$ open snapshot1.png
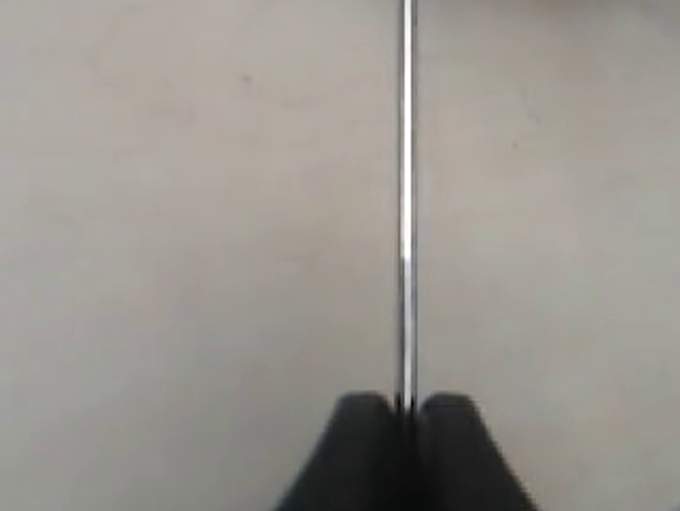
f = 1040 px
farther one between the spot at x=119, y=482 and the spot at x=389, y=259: The spot at x=389, y=259.
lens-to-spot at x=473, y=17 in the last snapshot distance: 27.7 centimeters.
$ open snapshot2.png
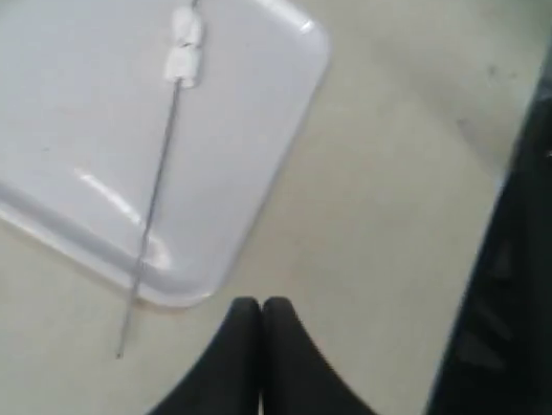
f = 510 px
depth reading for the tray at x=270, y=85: 39.3 centimeters.
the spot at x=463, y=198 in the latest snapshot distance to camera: 45.4 centimeters.
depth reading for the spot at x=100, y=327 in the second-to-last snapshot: 19.6 centimeters.
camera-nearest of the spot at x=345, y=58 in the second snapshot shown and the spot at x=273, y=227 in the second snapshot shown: The spot at x=273, y=227 in the second snapshot shown.
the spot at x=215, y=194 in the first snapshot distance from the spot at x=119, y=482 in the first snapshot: 5.9 centimeters.
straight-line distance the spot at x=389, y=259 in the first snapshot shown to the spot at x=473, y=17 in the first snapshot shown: 7.6 centimeters.
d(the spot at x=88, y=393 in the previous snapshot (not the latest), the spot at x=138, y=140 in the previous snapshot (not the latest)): 4.9 centimeters.
